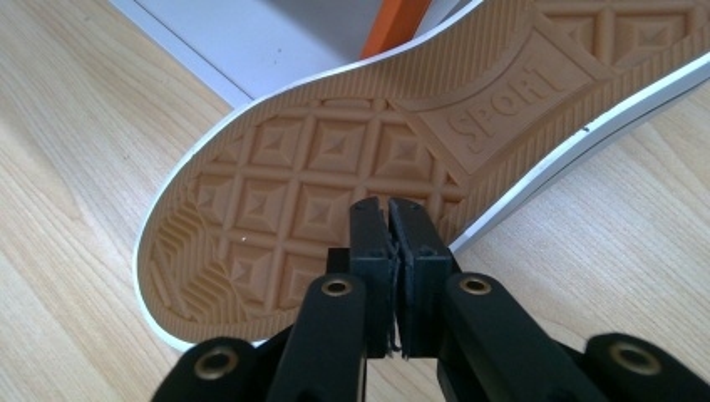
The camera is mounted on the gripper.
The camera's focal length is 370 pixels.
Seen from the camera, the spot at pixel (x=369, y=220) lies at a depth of 9 cm.
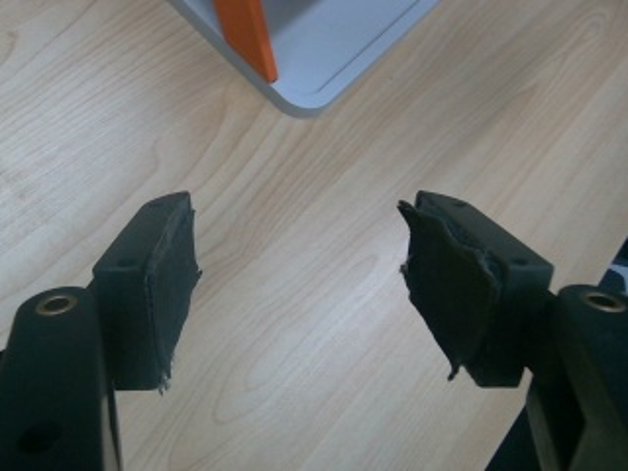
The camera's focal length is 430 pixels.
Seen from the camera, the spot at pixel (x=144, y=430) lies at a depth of 19 cm.
